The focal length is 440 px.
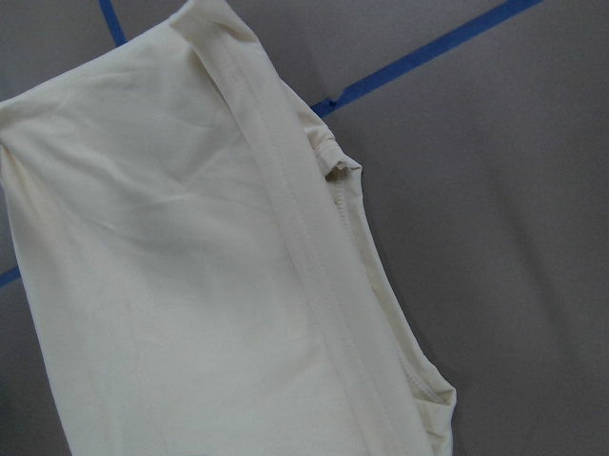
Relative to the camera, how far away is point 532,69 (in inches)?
10.06

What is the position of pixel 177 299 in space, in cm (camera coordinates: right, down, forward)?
(-9.1, 5.2, 31.3)

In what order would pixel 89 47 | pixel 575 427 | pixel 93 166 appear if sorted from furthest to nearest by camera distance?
pixel 89 47 > pixel 93 166 > pixel 575 427

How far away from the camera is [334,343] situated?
272 mm

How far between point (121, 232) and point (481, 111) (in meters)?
0.256

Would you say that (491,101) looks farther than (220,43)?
No

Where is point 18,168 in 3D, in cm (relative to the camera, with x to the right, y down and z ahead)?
(-22.1, -4.5, 33.7)

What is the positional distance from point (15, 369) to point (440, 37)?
42.2cm

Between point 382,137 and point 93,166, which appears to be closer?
point 382,137

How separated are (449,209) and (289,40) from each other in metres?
0.155

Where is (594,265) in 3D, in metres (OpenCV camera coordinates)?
(0.162, 0.022, 0.247)

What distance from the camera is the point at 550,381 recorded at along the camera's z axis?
0.254 metres

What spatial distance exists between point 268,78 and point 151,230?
13.3cm

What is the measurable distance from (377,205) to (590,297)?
0.431 ft

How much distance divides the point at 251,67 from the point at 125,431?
0.274 meters

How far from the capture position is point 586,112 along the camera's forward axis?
24.7 cm

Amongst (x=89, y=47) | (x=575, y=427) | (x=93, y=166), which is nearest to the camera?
(x=575, y=427)

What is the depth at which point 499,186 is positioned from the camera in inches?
10.30

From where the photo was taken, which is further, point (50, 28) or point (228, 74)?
point (50, 28)

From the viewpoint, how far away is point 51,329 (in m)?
0.337

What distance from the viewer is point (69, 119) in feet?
1.059

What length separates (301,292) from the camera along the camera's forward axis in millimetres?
284

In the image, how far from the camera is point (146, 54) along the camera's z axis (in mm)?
303
